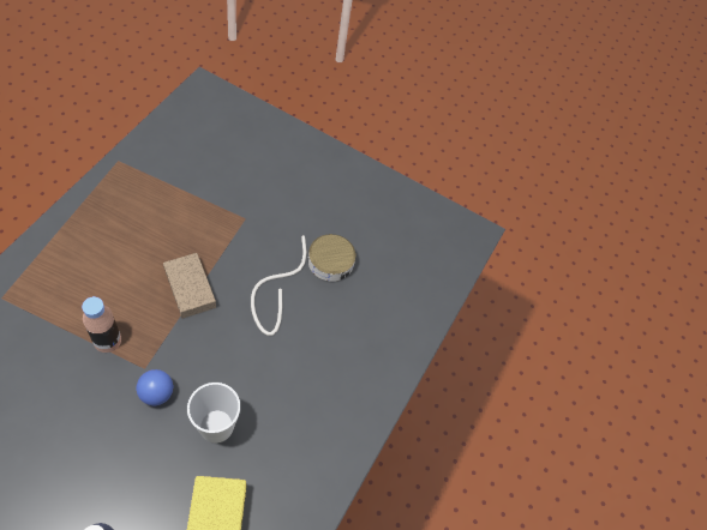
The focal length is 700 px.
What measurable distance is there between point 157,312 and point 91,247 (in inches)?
7.04

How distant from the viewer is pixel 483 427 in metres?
1.818

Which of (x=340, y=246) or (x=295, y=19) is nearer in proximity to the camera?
(x=340, y=246)

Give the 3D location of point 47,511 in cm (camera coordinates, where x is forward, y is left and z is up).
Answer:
(101.3, 44.5, -35.9)

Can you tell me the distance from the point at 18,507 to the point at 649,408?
1575mm

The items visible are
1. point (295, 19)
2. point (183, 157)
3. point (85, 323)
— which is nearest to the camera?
point (85, 323)

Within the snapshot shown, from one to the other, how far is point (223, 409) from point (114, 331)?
0.702 ft

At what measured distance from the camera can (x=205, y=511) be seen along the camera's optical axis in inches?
39.42

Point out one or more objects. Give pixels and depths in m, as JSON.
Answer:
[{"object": "can", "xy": [331, 257], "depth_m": 1.252}, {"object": "bottle", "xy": [101, 325], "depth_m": 1.068}]

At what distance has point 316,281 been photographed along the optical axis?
1.263 m

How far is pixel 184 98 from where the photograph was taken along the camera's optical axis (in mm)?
1444

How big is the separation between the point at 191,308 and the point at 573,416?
1.151 meters

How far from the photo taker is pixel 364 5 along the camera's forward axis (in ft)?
8.537

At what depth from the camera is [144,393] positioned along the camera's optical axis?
1.071 meters

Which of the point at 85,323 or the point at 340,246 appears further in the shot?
the point at 340,246

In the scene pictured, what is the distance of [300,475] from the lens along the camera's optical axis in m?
1.084

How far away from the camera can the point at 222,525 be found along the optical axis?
3.262ft

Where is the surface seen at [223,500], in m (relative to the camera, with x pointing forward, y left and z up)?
(1.012, 0.188, -0.342)
